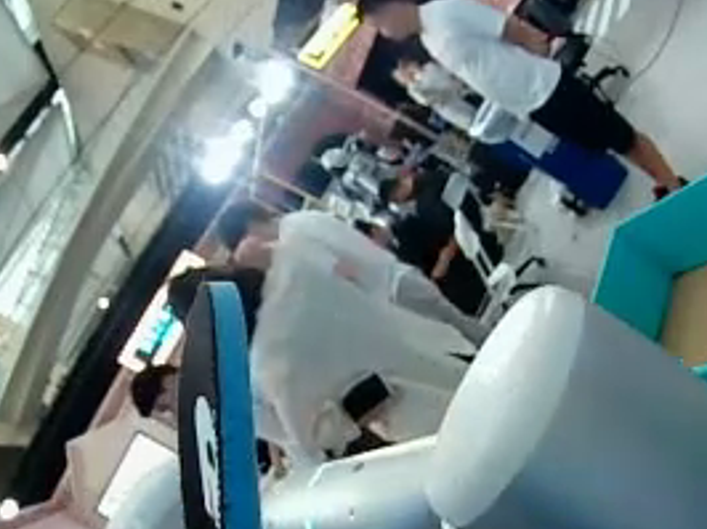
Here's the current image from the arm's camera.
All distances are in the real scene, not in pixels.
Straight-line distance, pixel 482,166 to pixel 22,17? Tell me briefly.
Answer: The straight-line distance between pixel 482,166 and pixel 22,17 is 4.92 m.
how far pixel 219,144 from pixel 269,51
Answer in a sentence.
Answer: In the real scene, pixel 219,144 and pixel 269,51 are separated by 1.46 m, point to point.
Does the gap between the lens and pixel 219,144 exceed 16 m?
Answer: no
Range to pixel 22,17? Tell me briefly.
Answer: In camera coordinates, pixel 22,17 has a depth of 4.96 m.
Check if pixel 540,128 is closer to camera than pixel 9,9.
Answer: yes
